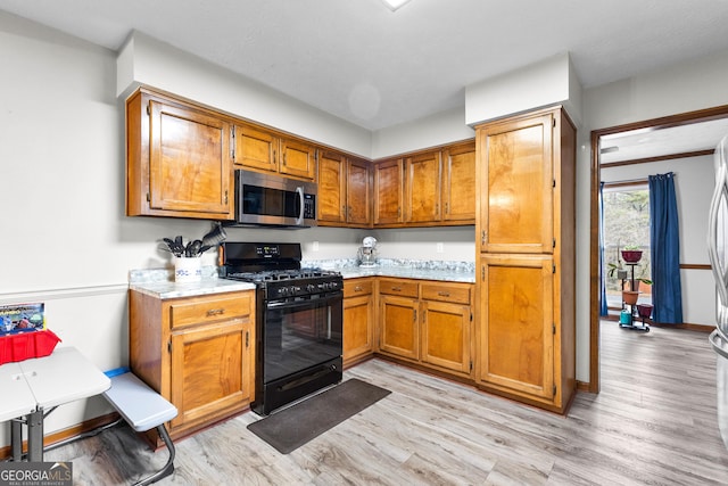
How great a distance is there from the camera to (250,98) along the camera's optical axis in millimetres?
2758

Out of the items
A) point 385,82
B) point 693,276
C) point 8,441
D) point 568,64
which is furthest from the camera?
point 693,276

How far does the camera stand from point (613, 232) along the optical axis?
5906mm

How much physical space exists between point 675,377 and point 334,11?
13.9 ft

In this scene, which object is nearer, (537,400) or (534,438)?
(534,438)

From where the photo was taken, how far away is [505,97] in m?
2.66

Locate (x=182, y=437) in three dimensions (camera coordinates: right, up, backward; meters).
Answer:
(-1.15, -1.24, -2.13)

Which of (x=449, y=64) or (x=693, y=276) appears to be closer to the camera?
(x=449, y=64)

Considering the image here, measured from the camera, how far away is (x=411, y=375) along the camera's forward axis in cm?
321

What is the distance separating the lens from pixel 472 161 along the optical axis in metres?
3.26

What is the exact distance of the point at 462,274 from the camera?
3.38 meters

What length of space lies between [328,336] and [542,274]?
1818mm

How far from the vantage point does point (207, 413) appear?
87.6 inches

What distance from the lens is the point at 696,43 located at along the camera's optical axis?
7.44 ft

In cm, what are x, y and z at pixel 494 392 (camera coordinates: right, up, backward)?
(108, -123, -278)

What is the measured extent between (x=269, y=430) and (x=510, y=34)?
3.05m

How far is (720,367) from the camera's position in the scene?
2119mm

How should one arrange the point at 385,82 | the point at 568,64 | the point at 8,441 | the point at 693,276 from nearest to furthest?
the point at 8,441 < the point at 568,64 < the point at 385,82 < the point at 693,276

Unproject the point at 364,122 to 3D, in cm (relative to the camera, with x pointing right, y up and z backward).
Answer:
(1, 136, -378)

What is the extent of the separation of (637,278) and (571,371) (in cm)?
402

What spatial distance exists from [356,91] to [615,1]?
1875mm

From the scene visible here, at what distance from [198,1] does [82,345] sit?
2267 mm

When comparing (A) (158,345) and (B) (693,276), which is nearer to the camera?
(A) (158,345)
